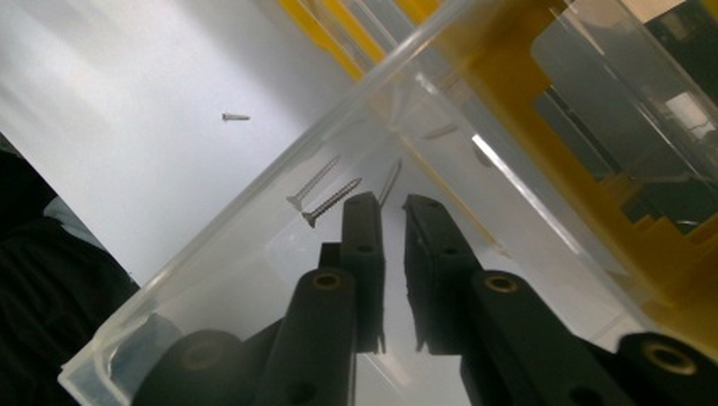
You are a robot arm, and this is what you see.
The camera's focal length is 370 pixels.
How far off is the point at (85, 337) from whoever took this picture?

39.5 cm.

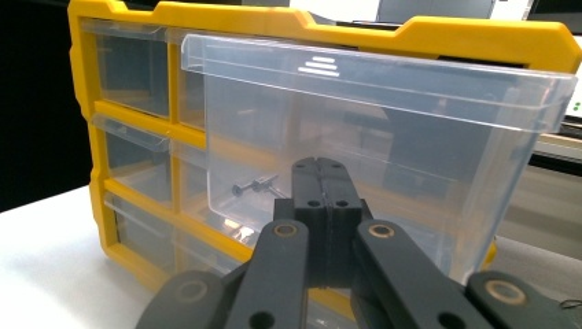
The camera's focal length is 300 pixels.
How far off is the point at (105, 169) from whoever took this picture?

35.3 cm.

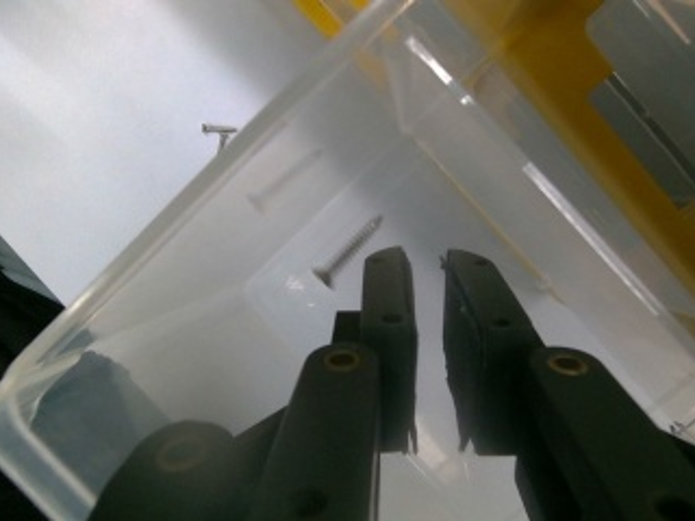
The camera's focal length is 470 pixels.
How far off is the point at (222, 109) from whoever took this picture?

35.3 cm.

